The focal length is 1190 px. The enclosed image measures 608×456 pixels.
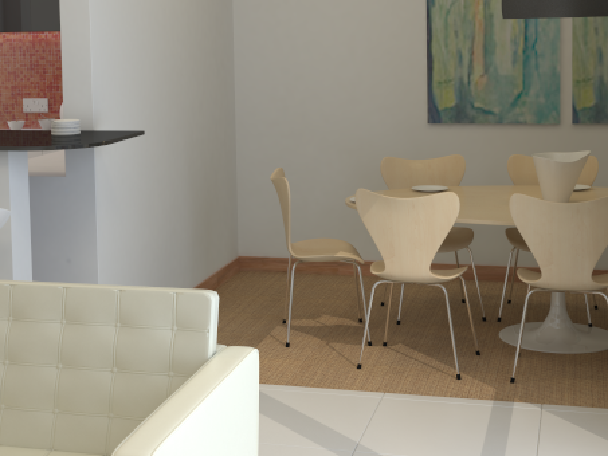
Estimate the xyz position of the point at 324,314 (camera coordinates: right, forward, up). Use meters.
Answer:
(0.11, 7.10, -0.50)

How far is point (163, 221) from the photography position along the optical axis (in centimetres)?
677

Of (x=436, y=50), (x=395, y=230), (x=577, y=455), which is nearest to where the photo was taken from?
(x=577, y=455)

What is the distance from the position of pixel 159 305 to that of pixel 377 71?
15.0 feet

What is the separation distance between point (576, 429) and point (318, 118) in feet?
11.2

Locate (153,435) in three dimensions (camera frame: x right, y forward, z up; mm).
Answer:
(-363, 2890, -496)

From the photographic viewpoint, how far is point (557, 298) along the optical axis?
21.4 ft

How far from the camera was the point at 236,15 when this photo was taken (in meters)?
8.02

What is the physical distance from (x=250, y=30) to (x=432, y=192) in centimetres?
194

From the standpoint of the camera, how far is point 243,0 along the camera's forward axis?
7990mm

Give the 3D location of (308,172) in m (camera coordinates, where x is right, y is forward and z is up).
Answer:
(0.02, 8.10, 0.38)

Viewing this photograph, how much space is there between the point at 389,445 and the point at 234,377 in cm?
168

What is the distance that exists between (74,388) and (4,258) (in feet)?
5.91

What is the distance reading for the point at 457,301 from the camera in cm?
741

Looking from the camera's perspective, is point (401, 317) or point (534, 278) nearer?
point (534, 278)

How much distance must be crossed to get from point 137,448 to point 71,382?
2.88 ft

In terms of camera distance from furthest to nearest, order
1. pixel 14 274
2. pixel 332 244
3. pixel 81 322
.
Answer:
pixel 332 244 → pixel 14 274 → pixel 81 322

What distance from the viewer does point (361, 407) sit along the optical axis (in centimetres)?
543

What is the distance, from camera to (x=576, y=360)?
617 cm

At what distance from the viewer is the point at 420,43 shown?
778 centimetres

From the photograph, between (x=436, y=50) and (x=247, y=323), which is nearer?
(x=247, y=323)

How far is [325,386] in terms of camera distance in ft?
18.8

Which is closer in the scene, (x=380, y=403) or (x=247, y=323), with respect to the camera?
(x=380, y=403)
